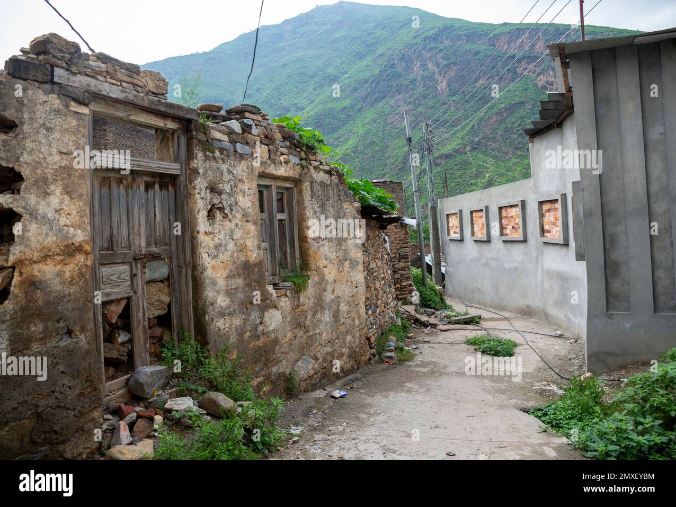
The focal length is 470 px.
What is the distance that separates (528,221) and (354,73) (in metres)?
49.9

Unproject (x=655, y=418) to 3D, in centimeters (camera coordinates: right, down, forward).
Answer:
(290, 151, 428)

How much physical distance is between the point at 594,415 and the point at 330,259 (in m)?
3.95

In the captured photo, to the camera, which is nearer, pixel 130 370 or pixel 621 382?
pixel 130 370

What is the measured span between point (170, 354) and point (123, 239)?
1186 mm

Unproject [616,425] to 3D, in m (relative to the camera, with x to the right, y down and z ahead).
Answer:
(2.56, 1.58, 4.31)

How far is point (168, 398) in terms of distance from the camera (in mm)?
4188

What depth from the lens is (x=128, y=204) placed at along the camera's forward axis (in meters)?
4.19

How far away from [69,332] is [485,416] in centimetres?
455

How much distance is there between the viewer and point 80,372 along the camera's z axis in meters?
3.40

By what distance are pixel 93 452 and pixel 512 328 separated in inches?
403

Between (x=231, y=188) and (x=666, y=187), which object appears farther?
(x=666, y=187)

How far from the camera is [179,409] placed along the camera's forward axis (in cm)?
407

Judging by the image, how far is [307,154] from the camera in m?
6.77

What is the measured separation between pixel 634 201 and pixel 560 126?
14.1 feet

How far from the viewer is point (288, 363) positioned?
19.7 ft

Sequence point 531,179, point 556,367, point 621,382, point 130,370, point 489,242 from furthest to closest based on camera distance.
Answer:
1. point 489,242
2. point 531,179
3. point 556,367
4. point 621,382
5. point 130,370

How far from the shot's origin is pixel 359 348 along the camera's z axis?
26.4 feet

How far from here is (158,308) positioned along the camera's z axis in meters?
4.52

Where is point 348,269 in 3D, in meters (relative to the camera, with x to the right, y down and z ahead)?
(0.17, 0.26, 7.78)

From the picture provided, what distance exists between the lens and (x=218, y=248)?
4.86 m

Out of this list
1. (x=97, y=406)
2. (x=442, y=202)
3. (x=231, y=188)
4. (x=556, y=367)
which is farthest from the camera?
(x=442, y=202)

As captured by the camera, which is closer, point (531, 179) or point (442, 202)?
point (531, 179)
